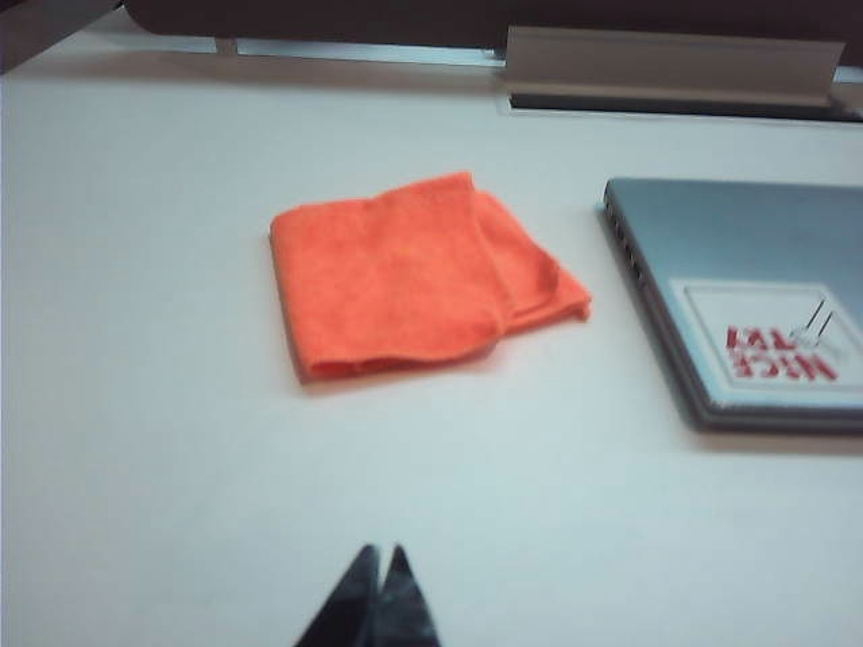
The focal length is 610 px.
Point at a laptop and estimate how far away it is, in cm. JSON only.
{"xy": [755, 244], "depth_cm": 38.4}
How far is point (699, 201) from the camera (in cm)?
42.7
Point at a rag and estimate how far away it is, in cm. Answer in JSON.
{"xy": [405, 272], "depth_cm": 35.8}
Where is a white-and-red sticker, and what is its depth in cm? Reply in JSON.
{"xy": [769, 336], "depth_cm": 31.3}
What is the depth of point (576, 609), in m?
0.218
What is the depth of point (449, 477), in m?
0.260
